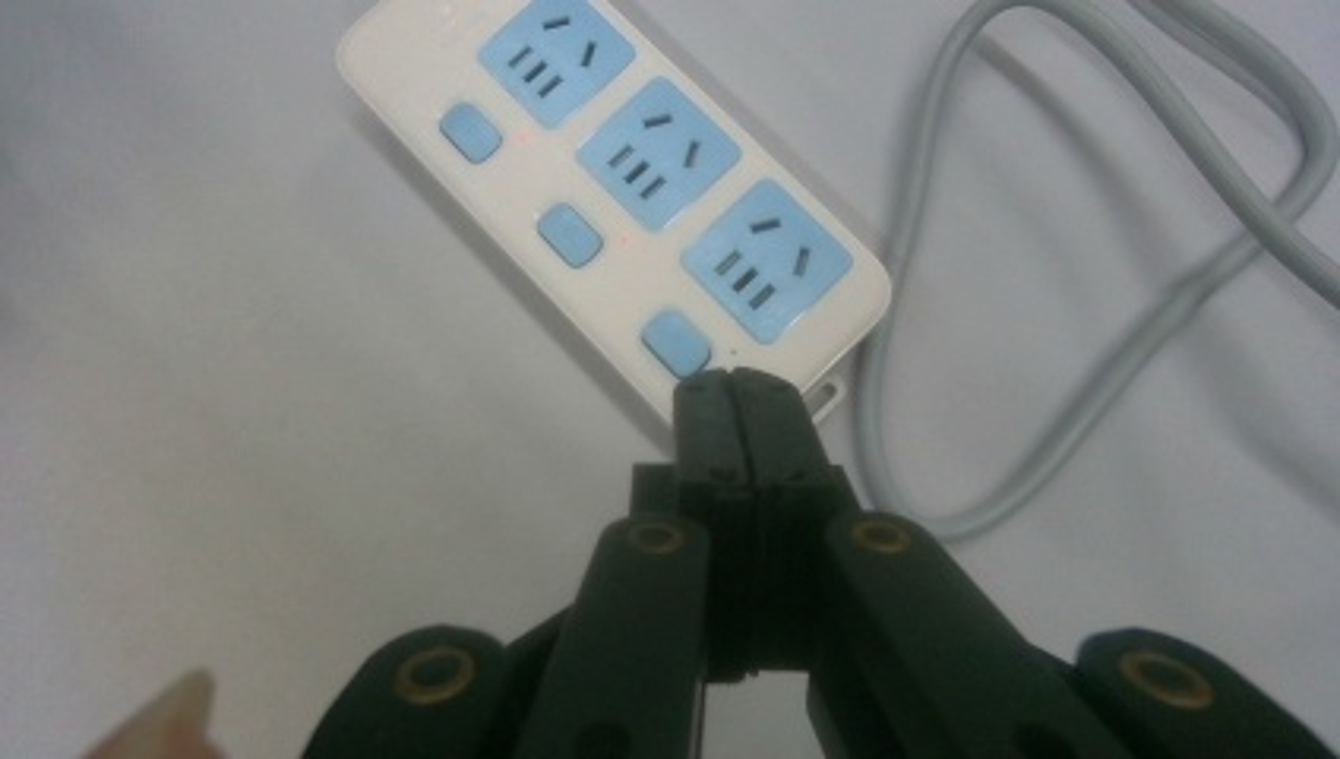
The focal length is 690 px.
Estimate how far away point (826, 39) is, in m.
0.22
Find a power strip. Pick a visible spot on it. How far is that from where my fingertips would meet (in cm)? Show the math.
Where the fingertips would meet: pixel (723, 419), depth ~ 11.2 cm
Power strip: pixel (608, 181), depth ~ 18.8 cm
Forward = object depth - fingertip depth = 18.8 - 11.2 = 7.6 cm
Right of the fingertips ~ -2.5 cm
Down from the fingertips ~ -6.0 cm
Total distance = sqrt(forward**2 + right**2 + down**2) = sqrt(7.6**2 + (-2.5)**2 + (-6.0)**2) = 10.0 cm
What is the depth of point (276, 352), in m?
0.22
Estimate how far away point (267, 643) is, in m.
0.20
